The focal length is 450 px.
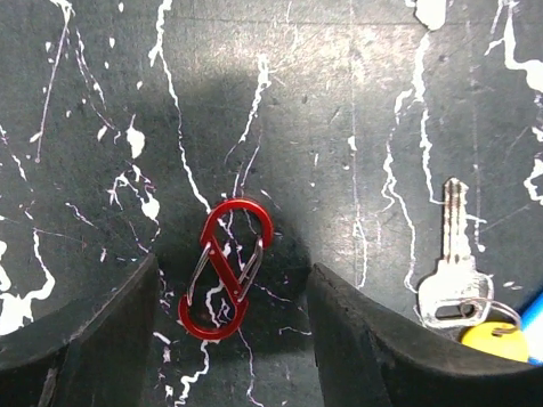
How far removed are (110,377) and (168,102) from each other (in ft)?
0.273

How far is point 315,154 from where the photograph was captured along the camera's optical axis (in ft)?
0.481

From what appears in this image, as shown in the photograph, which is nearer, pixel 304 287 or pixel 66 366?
pixel 66 366

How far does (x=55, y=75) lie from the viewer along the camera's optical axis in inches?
5.28

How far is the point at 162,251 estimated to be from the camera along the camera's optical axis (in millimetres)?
149

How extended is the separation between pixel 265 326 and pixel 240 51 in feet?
0.304

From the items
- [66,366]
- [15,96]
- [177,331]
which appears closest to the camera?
[66,366]

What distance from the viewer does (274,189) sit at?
148 mm

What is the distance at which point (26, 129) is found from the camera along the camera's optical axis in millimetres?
137

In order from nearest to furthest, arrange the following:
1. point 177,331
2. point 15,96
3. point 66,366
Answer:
point 66,366
point 15,96
point 177,331

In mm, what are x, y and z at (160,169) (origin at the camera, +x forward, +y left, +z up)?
(143, 36, 11)

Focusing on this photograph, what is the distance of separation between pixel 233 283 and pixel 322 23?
8.6 cm

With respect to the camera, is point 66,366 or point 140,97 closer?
point 66,366

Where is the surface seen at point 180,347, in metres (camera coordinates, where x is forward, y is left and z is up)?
(0.157, 0.032, -0.051)

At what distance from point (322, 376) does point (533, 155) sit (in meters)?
0.100

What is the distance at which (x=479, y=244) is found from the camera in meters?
0.158

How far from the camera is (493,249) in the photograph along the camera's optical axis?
0.159m

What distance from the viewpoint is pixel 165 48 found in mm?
136

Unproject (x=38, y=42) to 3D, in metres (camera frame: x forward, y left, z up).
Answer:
(0.132, 0.071, 0.049)

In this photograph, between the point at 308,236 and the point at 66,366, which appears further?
the point at 308,236

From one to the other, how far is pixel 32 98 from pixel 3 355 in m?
0.094

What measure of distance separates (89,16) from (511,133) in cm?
13.8

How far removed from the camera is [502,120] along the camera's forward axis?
0.149 m
